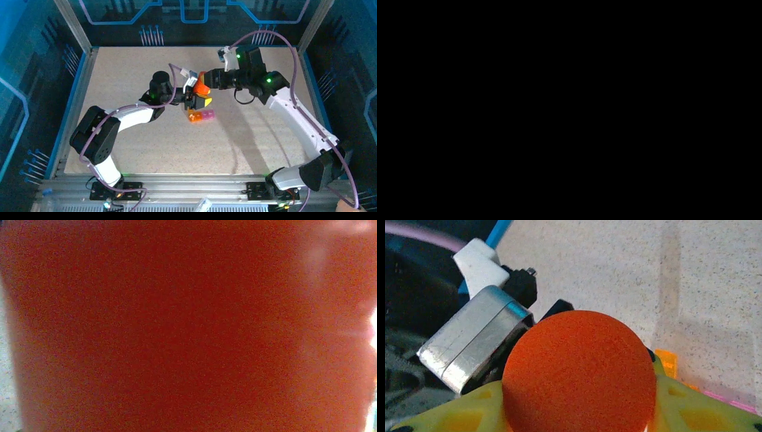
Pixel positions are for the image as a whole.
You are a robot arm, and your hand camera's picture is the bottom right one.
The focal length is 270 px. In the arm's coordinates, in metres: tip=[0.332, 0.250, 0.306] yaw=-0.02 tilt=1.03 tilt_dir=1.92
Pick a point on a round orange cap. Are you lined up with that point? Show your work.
Round orange cap: pixel (579, 383)
Where the gripper would land if lowered straight down: (580, 396)
Error right in the picture ≈ 0.009 m
Error up in the picture ≈ 0.001 m
Picture right, in the arm's axes = (cos(yaw), sin(yaw)) = (cos(-0.02), sin(-0.02)) = (1.000, -0.020)
Picture up, in the arm's axes = (-sin(yaw), cos(yaw)) = (0.020, 1.000)
Move = error right * picture right + error up * picture up = 0.009 * (1.000, -0.020) + 0.001 * (0.020, 1.000) = (0.009, 0.001) m
Goal = tip + move = (0.332, 0.250) + (0.009, 0.001) = (0.341, 0.251) m
Distance to move = sqrt(0.009^2 + 0.001^2) = 0.009 m
Lined up (within 0.02 m)? 0.009 < 0.02, so yes
